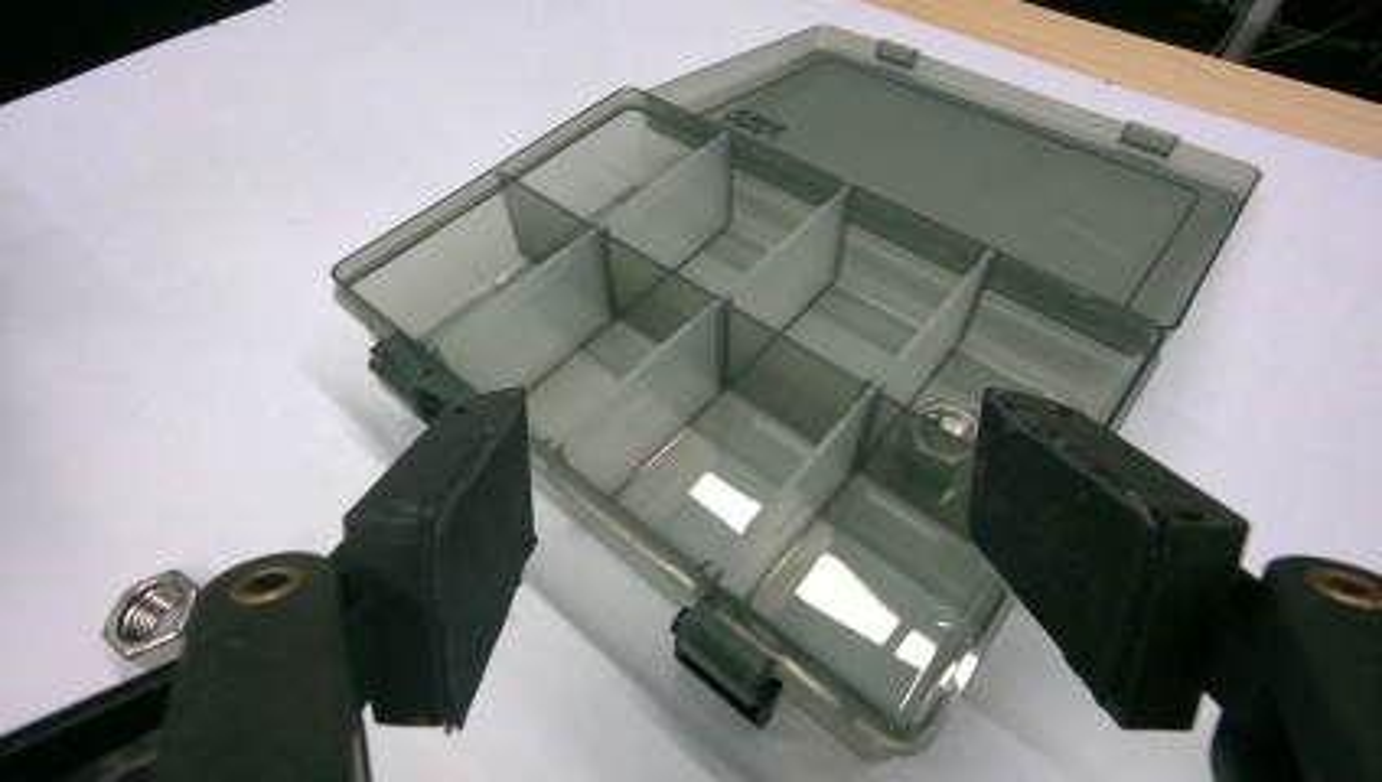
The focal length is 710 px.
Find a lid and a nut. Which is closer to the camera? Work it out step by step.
Lid: pixel (1080, 190), depth ≈ 27.5 cm
Nut: pixel (145, 623), depth ≈ 17.6 cm
Depths: 17.6 < 27.5
Closer to the camera: nut
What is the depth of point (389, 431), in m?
0.223
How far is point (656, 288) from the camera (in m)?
0.215
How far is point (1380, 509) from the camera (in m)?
0.195
